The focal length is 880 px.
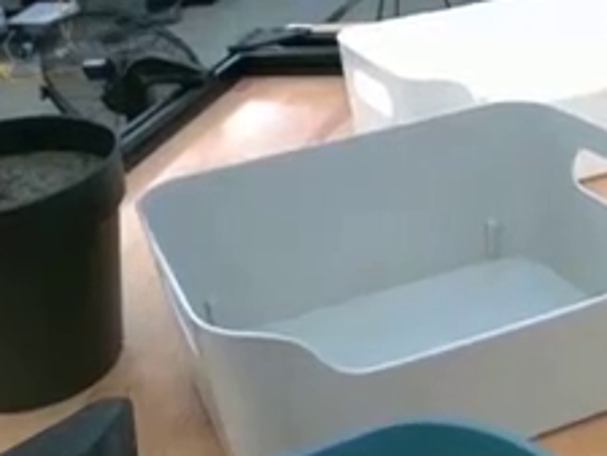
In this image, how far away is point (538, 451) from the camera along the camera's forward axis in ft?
0.649

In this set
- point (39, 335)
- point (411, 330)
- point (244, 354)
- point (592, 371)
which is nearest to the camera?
point (244, 354)

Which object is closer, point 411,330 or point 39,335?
point 39,335

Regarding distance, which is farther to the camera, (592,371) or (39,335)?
(39,335)

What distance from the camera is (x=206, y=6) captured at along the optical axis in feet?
13.086

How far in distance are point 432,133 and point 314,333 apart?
4.20 inches

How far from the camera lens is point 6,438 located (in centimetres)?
36.2

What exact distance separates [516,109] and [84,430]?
34.4 centimetres

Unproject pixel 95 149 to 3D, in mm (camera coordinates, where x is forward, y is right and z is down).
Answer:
(399, -94, -35)

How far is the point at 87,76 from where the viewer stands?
8.795 ft

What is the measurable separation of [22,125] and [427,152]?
0.627ft

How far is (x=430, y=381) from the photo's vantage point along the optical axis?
11.18 inches

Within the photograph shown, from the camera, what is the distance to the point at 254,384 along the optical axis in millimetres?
271

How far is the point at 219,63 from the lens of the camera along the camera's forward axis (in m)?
0.772

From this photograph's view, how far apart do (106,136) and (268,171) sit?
7.6 centimetres

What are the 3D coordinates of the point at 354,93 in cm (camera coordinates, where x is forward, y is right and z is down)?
(56.3, 3.3, -8.6)

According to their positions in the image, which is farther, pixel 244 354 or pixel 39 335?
pixel 39 335

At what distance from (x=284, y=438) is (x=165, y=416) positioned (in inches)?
3.71

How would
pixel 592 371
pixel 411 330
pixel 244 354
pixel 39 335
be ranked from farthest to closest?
pixel 411 330, pixel 39 335, pixel 592 371, pixel 244 354

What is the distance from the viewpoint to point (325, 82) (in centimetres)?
75.4

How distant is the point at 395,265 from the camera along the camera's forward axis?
16.70 inches

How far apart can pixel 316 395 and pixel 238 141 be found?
1.297ft

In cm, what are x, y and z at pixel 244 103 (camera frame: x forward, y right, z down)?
(72.4, -4.9, -10.1)
